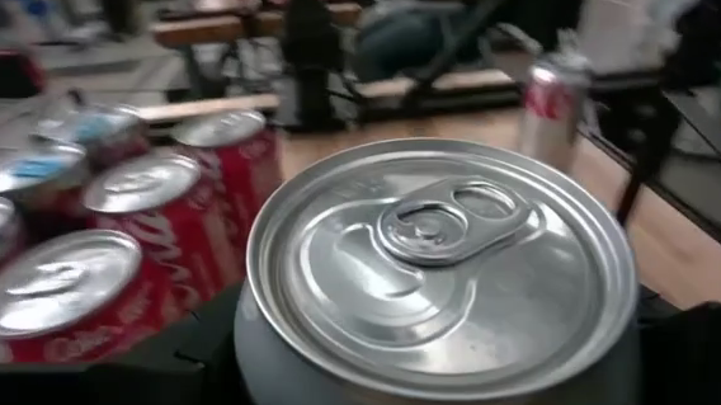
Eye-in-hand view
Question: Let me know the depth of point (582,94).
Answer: 44.4 cm.

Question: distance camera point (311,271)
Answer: 7.4 cm.

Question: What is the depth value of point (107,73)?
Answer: 388.5 cm.

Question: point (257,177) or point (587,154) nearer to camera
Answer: Point (257,177).

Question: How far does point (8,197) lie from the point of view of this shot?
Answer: 18.2 cm.

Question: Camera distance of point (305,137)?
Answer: 62.3 cm.

